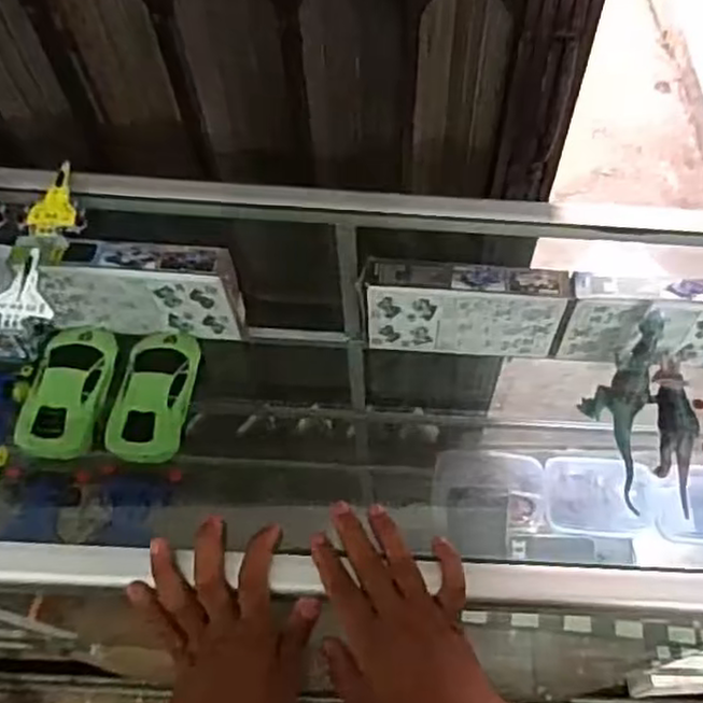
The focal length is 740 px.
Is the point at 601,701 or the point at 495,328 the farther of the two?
the point at 601,701

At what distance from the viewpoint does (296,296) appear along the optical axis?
4.713 feet

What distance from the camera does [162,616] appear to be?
1.888ft

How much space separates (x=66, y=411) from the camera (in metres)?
0.883

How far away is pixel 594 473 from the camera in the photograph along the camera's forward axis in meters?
1.347

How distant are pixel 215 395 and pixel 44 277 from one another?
38.52 inches

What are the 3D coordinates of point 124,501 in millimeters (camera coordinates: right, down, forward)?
(-241, 162, 855)

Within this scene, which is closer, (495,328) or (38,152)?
(495,328)

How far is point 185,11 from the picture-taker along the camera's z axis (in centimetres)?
83.7

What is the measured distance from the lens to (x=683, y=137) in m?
2.531

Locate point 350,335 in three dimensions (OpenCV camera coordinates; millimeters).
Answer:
(5, -22, 958)

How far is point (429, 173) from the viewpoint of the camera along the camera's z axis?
1.148 meters

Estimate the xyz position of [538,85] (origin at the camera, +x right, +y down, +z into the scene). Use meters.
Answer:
(0.224, -0.313, 0.842)

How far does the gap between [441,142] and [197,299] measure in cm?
44.8

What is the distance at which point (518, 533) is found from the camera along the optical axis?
1.258 metres

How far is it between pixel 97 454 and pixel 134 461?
0.051 meters

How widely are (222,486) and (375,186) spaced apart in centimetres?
63.8

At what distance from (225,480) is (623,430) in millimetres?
797

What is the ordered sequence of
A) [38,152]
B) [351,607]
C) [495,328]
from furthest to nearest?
[38,152], [495,328], [351,607]

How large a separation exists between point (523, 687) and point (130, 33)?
1.382m

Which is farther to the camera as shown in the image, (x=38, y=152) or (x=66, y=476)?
(x=38, y=152)

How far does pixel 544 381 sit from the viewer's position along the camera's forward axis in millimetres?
1873

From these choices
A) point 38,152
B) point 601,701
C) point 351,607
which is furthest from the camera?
point 601,701
